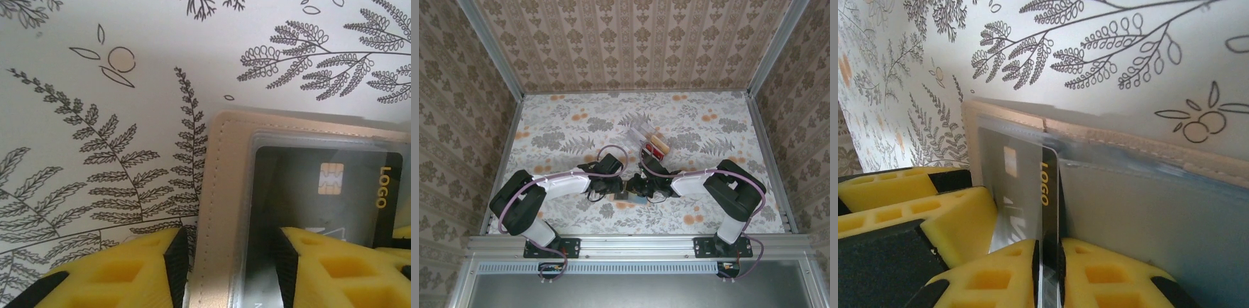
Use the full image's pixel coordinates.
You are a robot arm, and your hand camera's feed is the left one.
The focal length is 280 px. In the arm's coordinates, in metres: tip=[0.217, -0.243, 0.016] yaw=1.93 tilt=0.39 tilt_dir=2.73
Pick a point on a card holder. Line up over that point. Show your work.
Card holder: pixel (223, 180)
Going straight down, the gripper lands at: (234, 238)
Gap right in the image ≈ -0.003 m
Gap up in the image ≈ 0.020 m
Image right, in the arm's axes = (cos(yaw), sin(yaw)) = (cos(1.93), sin(1.93)) = (-0.352, 0.936)
Image up, in the arm's axes = (-sin(yaw), cos(yaw)) = (-0.936, -0.352)
Move = gap right × image right + gap up × image up = -0.003 × (-0.352, 0.936) + 0.020 × (-0.936, -0.352) = (-0.018, -0.010) m
Target = tip + move = (0.217, -0.243) + (-0.018, -0.010) = (0.199, -0.253) m
Distance to move = √((-0.018)² + (-0.010)²) = 0.021 m
Lined up already (within 0.02 m)? 0.021 ≥ 0.02, so no
